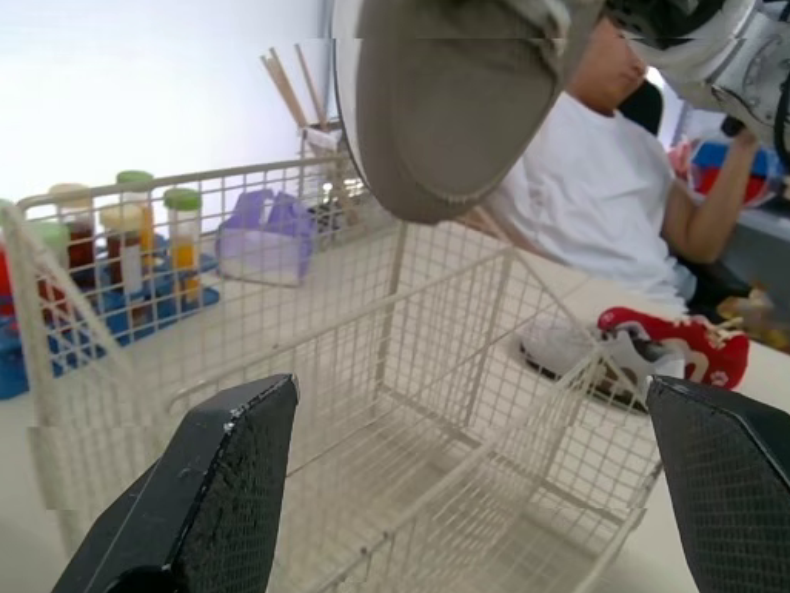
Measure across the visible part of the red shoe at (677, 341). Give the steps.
Real size ≈ 15.7 cm
Edges: (603, 312), (745, 368)
Size in pixels = √((745 − 603)² + (368 − 312)²) = 153 px
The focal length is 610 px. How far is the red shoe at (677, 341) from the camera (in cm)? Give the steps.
Distance from the camera = focal length × real size ÷ size in pixels = 610 × 15.7 ÷ 153 = 62.6 cm
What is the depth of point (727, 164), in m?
1.160
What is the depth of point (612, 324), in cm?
67.9
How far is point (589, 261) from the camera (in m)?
1.038
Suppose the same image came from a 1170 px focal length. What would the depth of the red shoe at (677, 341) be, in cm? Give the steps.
Distance from the camera = focal length × real size ÷ size in pixels = 1170 × 15.7 ÷ 153 = 120.1 cm
